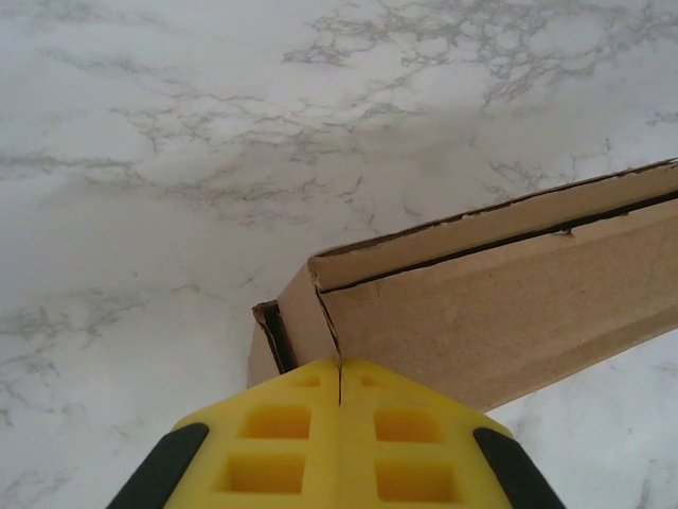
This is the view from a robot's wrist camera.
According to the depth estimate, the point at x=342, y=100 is 38 cm from the camera.
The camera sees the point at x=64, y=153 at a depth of 31 cm.
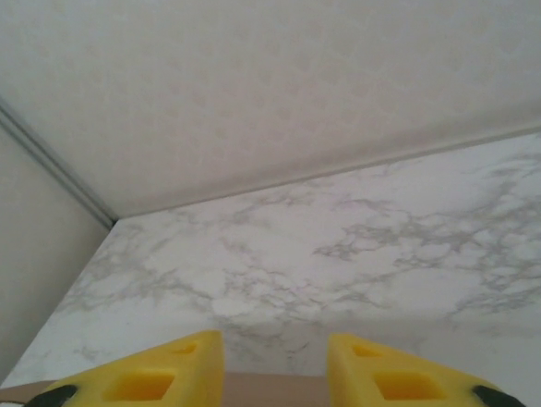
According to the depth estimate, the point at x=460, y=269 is 40 cm from the camera.
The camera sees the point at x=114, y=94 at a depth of 65 cm.
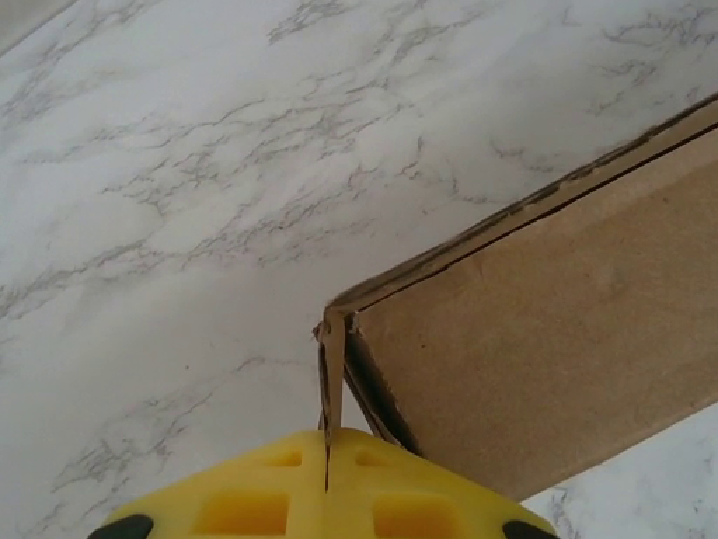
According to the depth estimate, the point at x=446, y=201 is 31 cm from the camera.
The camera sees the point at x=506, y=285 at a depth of 12 cm.
